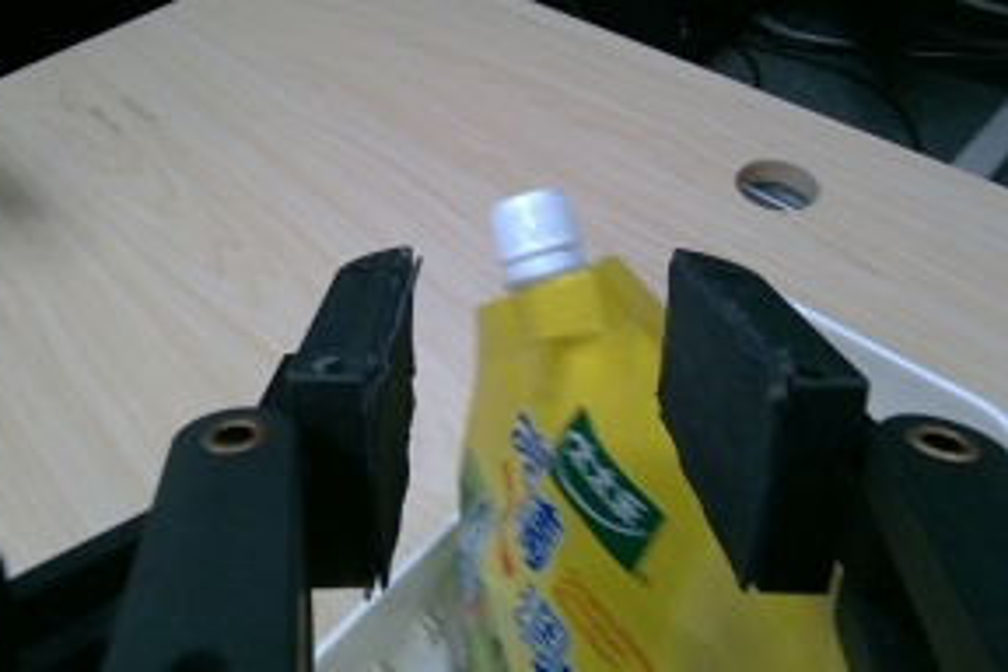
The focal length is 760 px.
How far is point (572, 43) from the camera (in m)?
0.60
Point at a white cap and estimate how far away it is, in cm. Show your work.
Location: (540, 250)
Endpoints: (499, 246), (572, 224)
Size in the image = sqrt((572 - 499)^2 + (246 - 224)^2) = 76 px
Actual size: about 1.8 cm
Depth = focal length * actual size / size in the image = 760 * 1.8 / 76 = 18.0 cm
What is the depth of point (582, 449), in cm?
14.8
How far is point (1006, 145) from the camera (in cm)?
141.4
